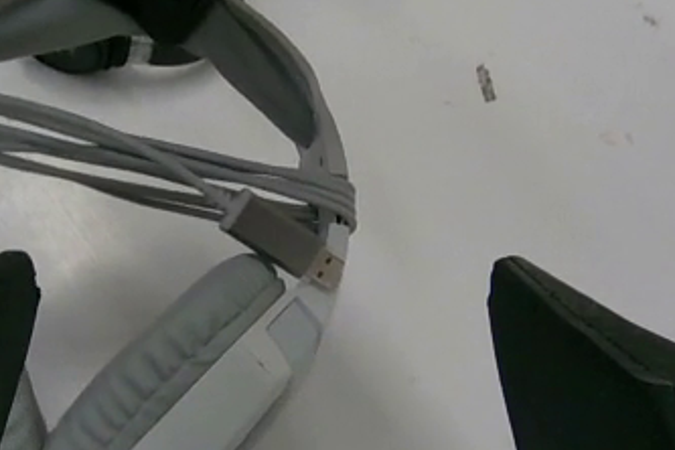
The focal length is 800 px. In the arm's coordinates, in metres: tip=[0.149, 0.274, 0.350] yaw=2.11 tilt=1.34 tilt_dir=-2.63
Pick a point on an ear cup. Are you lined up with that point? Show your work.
Ear cup: pixel (153, 373)
Going straight down, the gripper lands at: (227, 398)
Gap right in the picture ≈ -0.025 m
Gap up in the picture ≈ 0.008 m
Picture right, in the arm's axes = (cos(yaw), sin(yaw)) = (cos(2.11), sin(2.11)) = (-0.513, 0.858)
Picture up, in the arm's axes = (-sin(yaw), cos(yaw)) = (-0.858, -0.513)
Move = gap right × picture right + gap up × picture up = -0.025 × (-0.513, 0.858) + 0.008 × (-0.858, -0.513) = (0.006, -0.026) m
Target = tip + move = (0.149, 0.274) + (0.006, -0.026) = (0.155, 0.248) m
Length of the move = √(0.006² + (-0.026)²) = 0.027 m
Lined up (within 0.02 m)? 0.027 ≥ 0.02, so no
